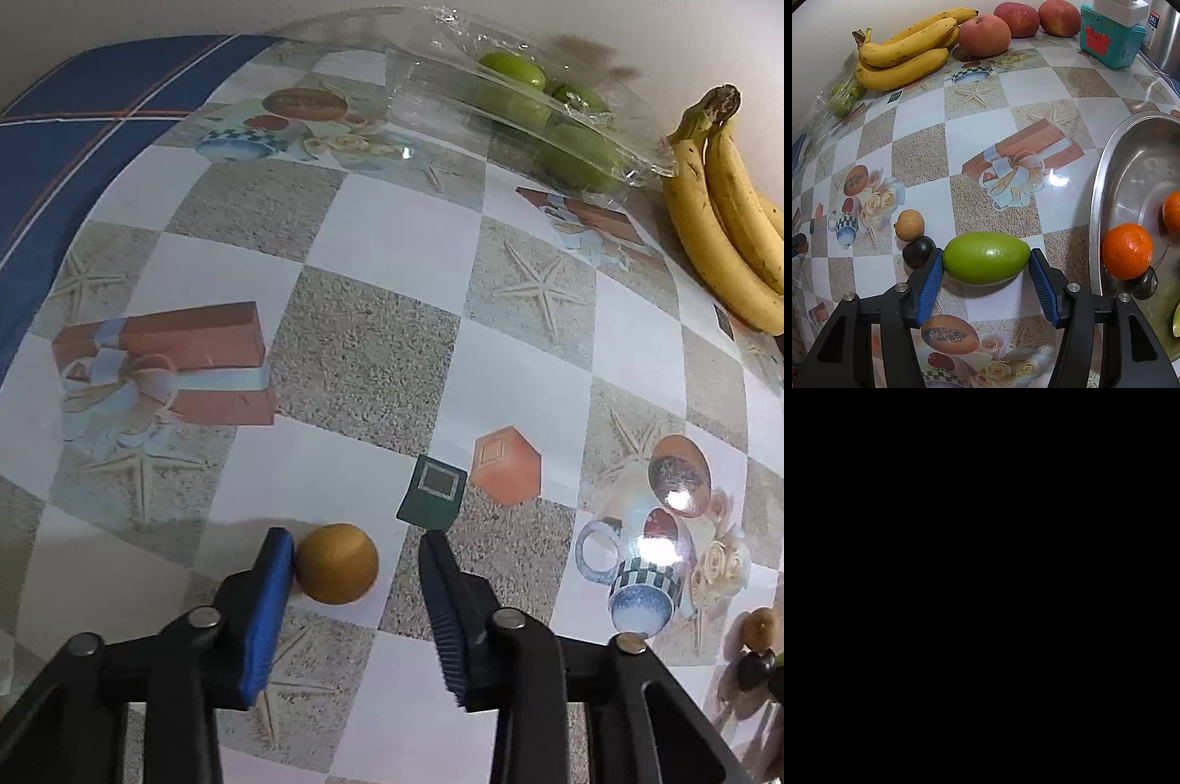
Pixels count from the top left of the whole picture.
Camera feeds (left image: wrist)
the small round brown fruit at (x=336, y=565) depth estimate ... 0.11m
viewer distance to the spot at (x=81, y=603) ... 0.10m
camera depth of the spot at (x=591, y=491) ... 0.16m
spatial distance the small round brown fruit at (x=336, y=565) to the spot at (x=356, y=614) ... 0.03m
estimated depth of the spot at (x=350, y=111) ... 0.22m
